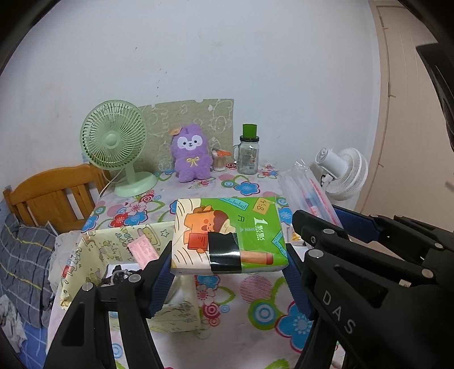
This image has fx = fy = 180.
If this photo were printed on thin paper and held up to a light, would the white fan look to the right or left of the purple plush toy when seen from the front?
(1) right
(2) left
1
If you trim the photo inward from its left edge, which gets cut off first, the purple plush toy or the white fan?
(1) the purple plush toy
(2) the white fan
1
